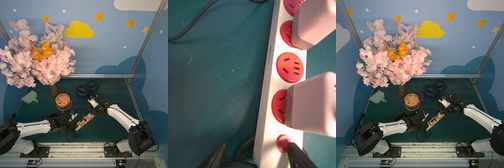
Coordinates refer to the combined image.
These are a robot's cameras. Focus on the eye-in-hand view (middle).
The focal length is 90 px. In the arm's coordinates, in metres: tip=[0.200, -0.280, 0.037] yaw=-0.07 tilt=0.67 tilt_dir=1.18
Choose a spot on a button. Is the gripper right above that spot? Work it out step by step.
Button: pixel (282, 143)
Where the gripper would land: (257, 142)
Offset right in the picture ≈ 0.023 m
Offset up in the picture ≈ 0.002 m
Picture right, in the arm's axes = (cos(yaw), sin(yaw)) = (cos(-0.07), sin(-0.07)) = (0.998, -0.070)
Picture up, in the arm's axes = (-sin(yaw), cos(yaw)) = (0.070, 0.998)
Move = offset right × picture right + offset up × picture up = 0.023 × (0.998, -0.070) + 0.002 × (0.070, 0.998) = (0.023, 0.000) m
Target = tip + move = (0.200, -0.280) + (0.023, 0.000) = (0.223, -0.280) m
Length of the move = √(0.023² + 0.000²) = 0.023 m
Lined up (within 0.02 m)? 0.023 ≥ 0.02, so no
